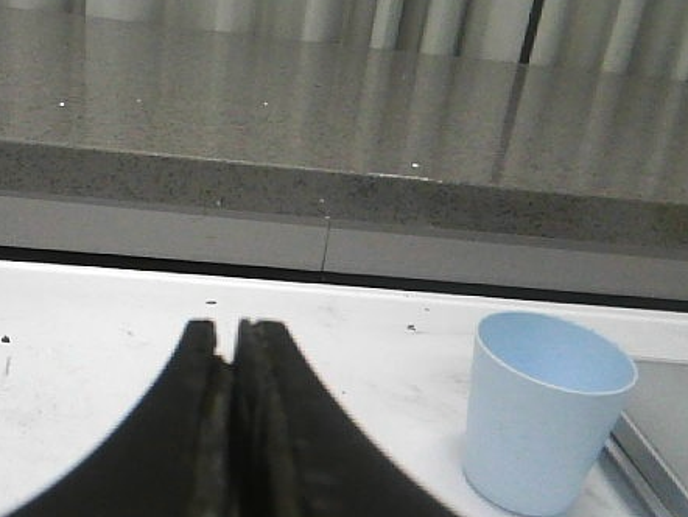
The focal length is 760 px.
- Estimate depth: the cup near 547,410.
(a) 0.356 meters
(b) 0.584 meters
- (a) 0.356 meters
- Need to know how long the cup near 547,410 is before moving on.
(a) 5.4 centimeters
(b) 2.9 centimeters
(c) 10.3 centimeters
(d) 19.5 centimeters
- (c) 10.3 centimeters
